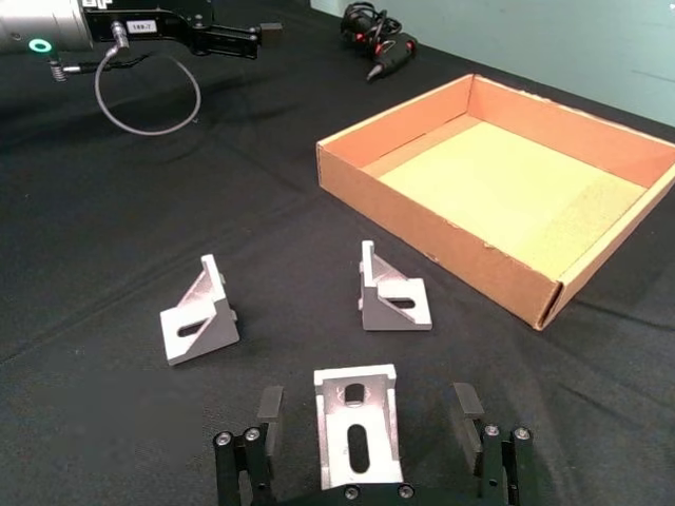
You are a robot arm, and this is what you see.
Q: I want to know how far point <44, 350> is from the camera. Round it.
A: Somewhere near 9 in.
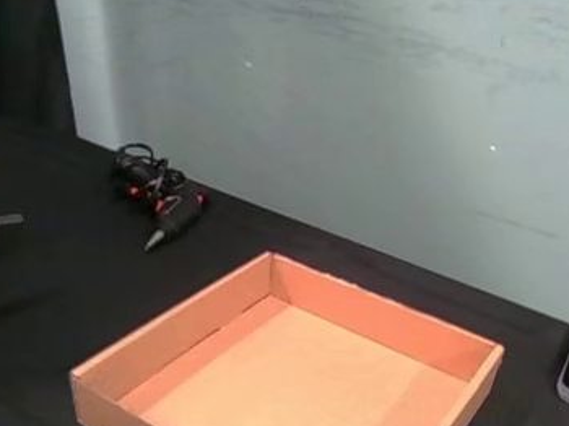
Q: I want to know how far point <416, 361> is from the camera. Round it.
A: Somewhere near 18 in.
